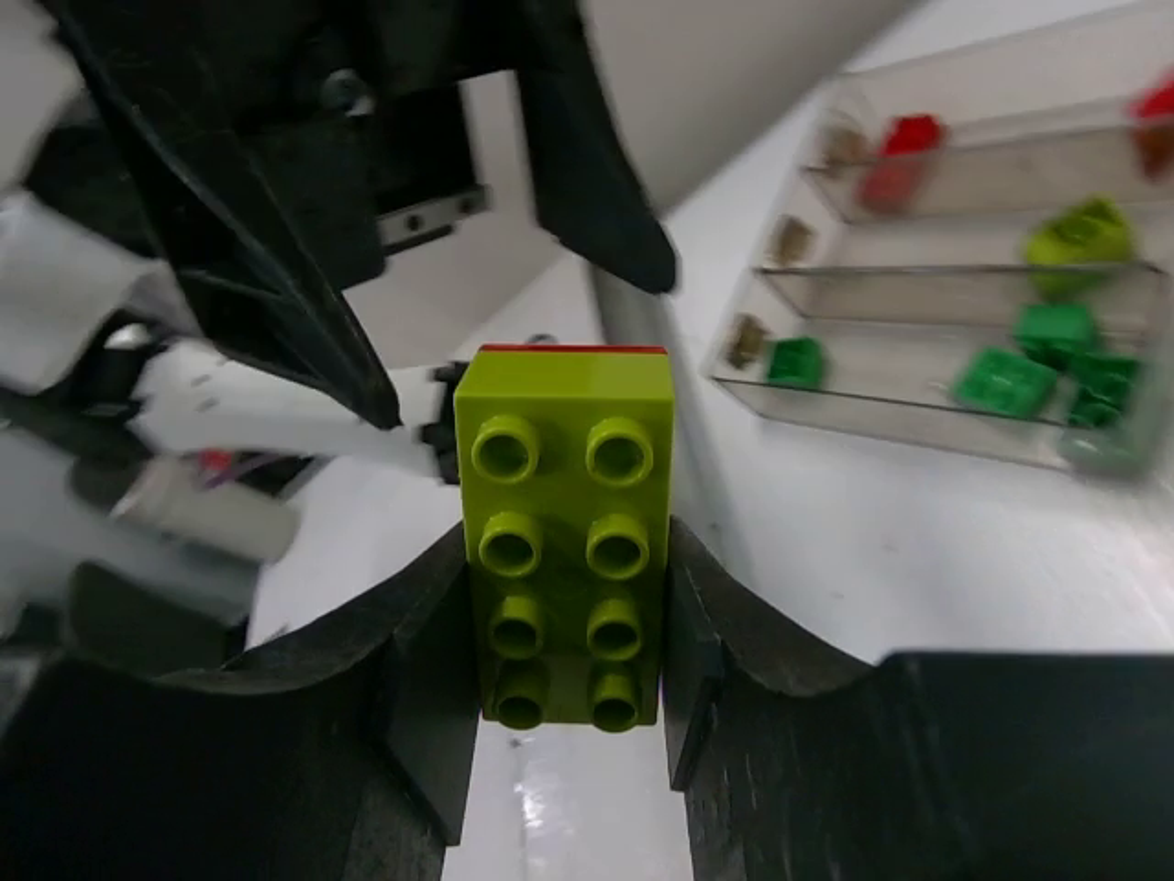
A point further along the ray from the bright green lego at pixel (564, 426) past the small green lego at pixel (1004, 384) lies on which side of the small green lego at pixel (1004, 384), right or left?
right

Leaving out the nearer of the bright green lego at pixel (564, 426) and the small green lego at pixel (1004, 384) to the camera, is the small green lego at pixel (1004, 384) the one left?
yes

Suppose someone at the camera is told the bright green lego at pixel (564, 426) is rightward of the small green lego at pixel (1004, 384). Were they told the truth?
no

